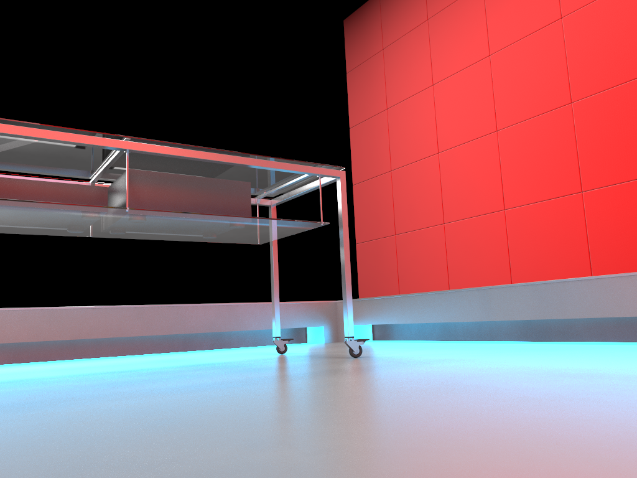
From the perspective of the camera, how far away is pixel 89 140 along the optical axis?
60.6 inches

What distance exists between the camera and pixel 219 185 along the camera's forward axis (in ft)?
6.27

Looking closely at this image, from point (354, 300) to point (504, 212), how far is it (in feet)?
3.50

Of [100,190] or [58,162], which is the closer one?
[100,190]

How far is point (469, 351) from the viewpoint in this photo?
202 cm

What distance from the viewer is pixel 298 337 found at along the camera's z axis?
3.46 meters

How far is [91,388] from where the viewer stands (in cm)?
131

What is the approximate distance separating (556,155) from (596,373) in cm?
219

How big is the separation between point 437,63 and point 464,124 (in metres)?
0.55

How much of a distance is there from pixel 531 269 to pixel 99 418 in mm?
2808

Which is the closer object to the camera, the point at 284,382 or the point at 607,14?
the point at 284,382

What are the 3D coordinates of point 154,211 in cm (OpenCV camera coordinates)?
(-48, -8, 162)

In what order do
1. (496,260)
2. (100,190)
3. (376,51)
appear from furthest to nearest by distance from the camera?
1. (376,51)
2. (496,260)
3. (100,190)

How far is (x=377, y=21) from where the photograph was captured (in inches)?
176

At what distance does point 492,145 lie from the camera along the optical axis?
11.3 ft

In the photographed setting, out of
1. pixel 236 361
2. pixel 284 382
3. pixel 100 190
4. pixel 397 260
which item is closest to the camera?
pixel 284 382

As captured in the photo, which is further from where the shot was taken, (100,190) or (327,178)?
(327,178)

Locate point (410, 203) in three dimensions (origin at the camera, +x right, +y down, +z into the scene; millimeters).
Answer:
(679, -258, 4052)

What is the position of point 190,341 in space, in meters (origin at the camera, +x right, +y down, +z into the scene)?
(-0.72, 0.57, 3.07)

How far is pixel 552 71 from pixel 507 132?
42 cm

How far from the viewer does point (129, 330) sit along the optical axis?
271 cm

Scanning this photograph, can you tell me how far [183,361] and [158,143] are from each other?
943 millimetres

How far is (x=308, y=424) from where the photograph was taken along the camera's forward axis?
0.73m
